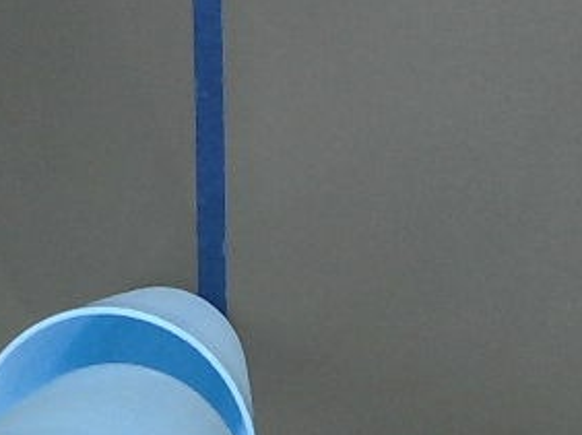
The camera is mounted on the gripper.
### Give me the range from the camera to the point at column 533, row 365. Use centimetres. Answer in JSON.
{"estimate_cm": 32.8}

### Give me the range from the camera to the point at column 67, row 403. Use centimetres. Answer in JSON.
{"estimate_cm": 18.7}

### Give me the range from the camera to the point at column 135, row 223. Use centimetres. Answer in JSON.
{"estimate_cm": 32.7}

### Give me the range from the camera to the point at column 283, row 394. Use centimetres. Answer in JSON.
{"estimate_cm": 33.2}

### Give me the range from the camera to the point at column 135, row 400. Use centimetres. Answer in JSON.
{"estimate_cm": 19.0}

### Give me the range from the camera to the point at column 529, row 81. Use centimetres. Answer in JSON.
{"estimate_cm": 31.6}

